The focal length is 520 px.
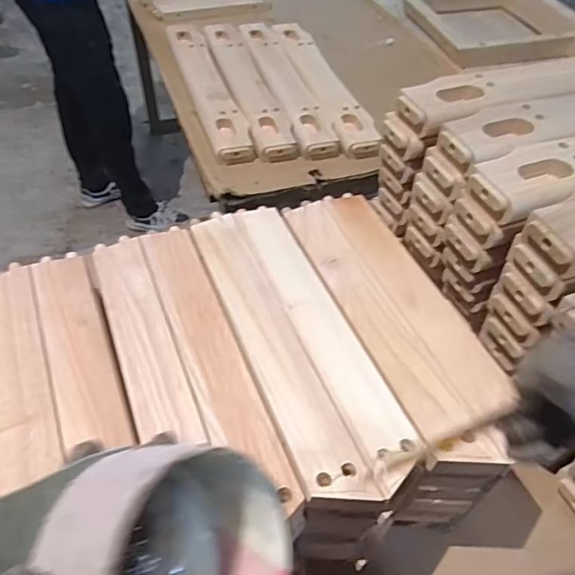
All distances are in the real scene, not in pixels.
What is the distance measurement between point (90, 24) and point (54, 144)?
2.562 ft

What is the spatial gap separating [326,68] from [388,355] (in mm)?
816

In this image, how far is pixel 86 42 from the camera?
148.1 cm

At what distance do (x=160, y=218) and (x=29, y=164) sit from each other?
0.658m

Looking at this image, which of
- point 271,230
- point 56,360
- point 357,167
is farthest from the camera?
point 357,167

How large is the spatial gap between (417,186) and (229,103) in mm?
492

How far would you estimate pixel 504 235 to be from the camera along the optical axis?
1.596 ft

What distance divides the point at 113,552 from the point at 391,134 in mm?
534

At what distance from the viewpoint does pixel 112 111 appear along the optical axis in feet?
5.262

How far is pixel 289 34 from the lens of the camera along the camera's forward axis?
1.144 m

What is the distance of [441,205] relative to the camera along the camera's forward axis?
1.826 feet

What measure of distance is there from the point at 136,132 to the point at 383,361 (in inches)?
81.18

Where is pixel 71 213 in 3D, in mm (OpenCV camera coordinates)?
(-785, -267, 1888)

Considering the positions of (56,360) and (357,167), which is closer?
(56,360)

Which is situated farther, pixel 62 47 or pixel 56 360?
pixel 62 47

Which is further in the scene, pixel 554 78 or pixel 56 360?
pixel 554 78

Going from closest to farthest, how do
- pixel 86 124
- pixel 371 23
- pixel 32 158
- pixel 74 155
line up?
pixel 371 23, pixel 86 124, pixel 74 155, pixel 32 158

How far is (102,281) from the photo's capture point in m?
0.443

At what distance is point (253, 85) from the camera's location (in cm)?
98.8

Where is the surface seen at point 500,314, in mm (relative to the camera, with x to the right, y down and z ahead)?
(211, 26, 514)

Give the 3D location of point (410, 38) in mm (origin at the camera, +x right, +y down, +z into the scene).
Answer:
(278, -561, 1174)

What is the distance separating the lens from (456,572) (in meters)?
0.482

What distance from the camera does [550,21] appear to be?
118.5cm
